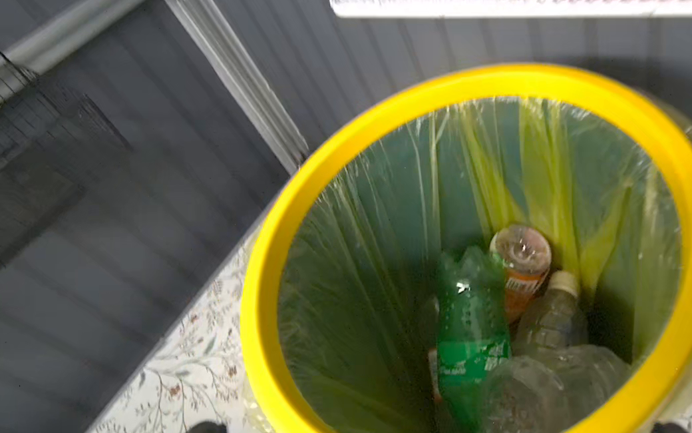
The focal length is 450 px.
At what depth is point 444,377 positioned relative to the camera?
36.3 cm

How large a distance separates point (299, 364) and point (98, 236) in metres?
0.574

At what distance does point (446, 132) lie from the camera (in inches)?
14.12

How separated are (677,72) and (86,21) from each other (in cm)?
71.5

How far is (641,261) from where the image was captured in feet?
0.798

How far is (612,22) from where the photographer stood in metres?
0.358

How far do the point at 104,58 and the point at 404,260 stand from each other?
535 millimetres

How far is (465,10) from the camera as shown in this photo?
0.963 ft

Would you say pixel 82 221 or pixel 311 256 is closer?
pixel 311 256

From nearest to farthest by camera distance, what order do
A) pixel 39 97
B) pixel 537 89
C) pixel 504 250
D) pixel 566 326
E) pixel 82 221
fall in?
1. pixel 537 89
2. pixel 566 326
3. pixel 504 250
4. pixel 39 97
5. pixel 82 221

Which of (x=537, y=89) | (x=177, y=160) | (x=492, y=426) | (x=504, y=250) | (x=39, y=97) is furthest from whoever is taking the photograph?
(x=177, y=160)

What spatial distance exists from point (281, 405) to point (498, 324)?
0.190 metres

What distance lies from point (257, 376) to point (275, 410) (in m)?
0.025

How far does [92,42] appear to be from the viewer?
68.3cm

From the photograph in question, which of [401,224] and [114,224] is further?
[114,224]

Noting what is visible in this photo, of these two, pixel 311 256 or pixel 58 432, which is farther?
pixel 58 432

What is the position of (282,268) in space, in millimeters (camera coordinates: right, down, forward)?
(-39, 32, 320)

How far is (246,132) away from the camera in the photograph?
0.881 m

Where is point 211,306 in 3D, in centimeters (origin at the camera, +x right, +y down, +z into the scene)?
(-20.0, 13.0, 77.4)

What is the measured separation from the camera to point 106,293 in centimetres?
77.7

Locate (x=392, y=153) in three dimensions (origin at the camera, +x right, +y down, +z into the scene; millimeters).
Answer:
(41, -49, 367)

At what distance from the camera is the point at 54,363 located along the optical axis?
2.460 feet

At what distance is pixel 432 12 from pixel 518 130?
10.7 centimetres
